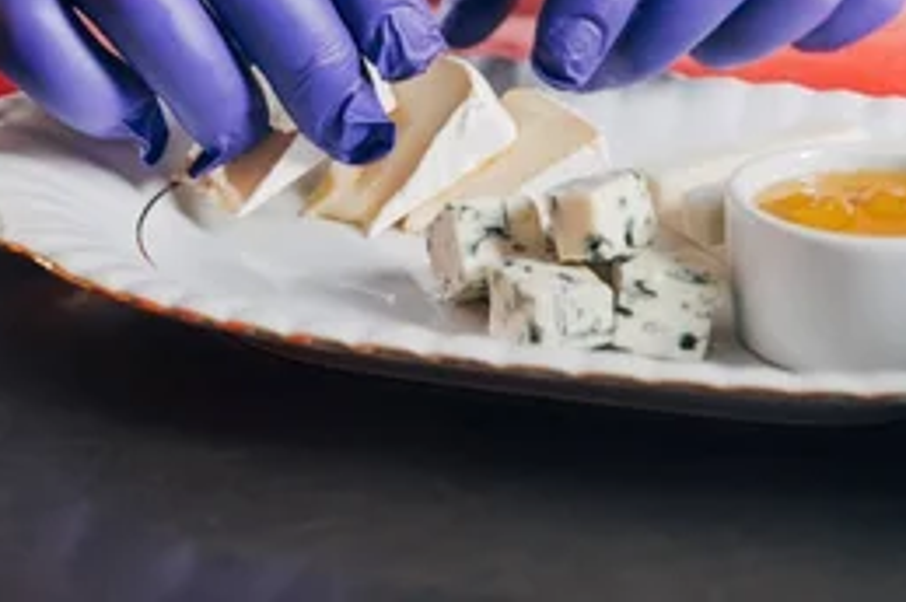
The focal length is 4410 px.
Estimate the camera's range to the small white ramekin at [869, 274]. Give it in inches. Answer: 37.7
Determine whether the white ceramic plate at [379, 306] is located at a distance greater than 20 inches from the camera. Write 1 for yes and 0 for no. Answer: 1
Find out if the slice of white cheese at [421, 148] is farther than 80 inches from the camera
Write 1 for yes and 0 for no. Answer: 0
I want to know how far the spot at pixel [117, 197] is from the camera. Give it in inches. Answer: 42.1
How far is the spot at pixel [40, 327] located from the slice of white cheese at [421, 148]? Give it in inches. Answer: 4.4
